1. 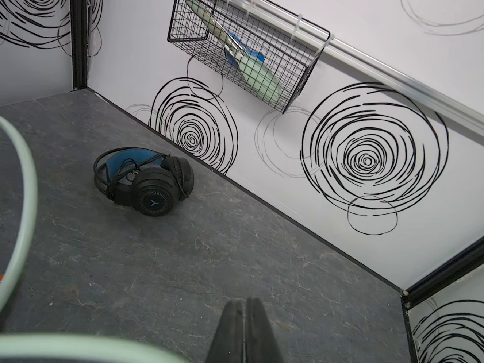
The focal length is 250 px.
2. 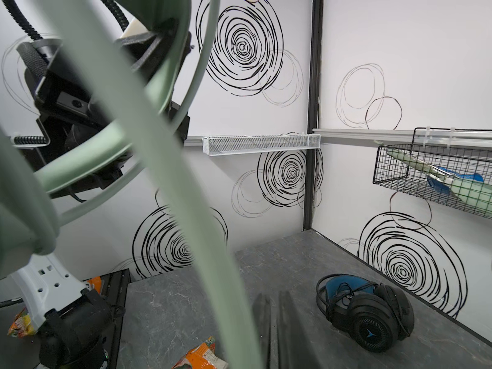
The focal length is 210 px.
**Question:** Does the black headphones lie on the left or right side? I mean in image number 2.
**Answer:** Right

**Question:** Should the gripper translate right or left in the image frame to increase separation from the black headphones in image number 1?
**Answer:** Right

